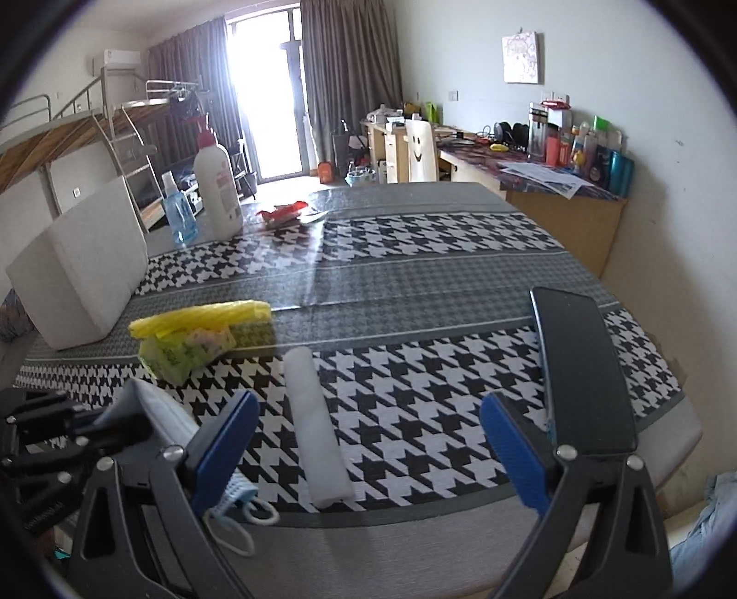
The distance of the red packet at (283, 212) from the mask at (161, 412) is about 33.5 centimeters.
From where the picture was taken, the houndstooth table at (414, 258) is about 29.9 centimeters away.
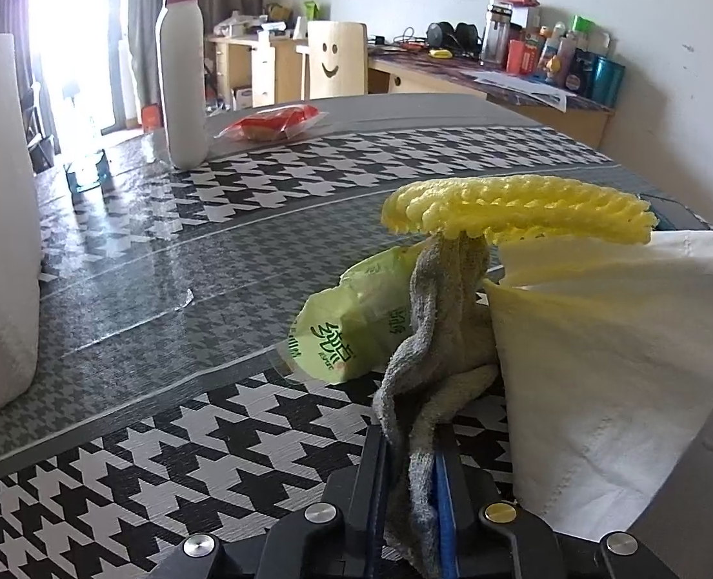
The distance of the white tissue at (599, 374) from the grey knitted cloth at (438, 336) is about 5.0 centimeters.
From where the picture was taken, the green tissue packet at (347, 329) is about 13.4 centimeters away.
